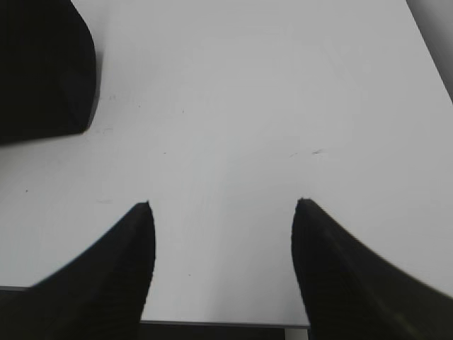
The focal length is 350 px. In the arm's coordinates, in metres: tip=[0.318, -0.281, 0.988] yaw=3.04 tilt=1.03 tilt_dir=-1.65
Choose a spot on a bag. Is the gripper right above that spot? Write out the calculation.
Bag: at (42, 64)
Where the gripper would land: (232, 327)
Gap right in the image ≈ -0.180 m
Gap up in the image ≈ 0.228 m
Image right, in the arm's axes = (cos(yaw), sin(yaw)) = (cos(3.04), sin(3.04)) = (-0.995, 0.101)
Image up, in the arm's axes = (-sin(yaw), cos(yaw)) = (-0.101, -0.995)
Move = gap right · image right + gap up · image up = -0.180 · (-0.995, 0.101) + 0.228 · (-0.101, -0.995) = (0.156, -0.245) m
Target = tip + move = (0.318, -0.281) + (0.156, -0.245) = (0.474, -0.526) m
Length of the move = √(0.156² + (-0.245)²) = 0.290 m
Lined up (within 0.02 m)? 0.290 ≥ 0.02, so no
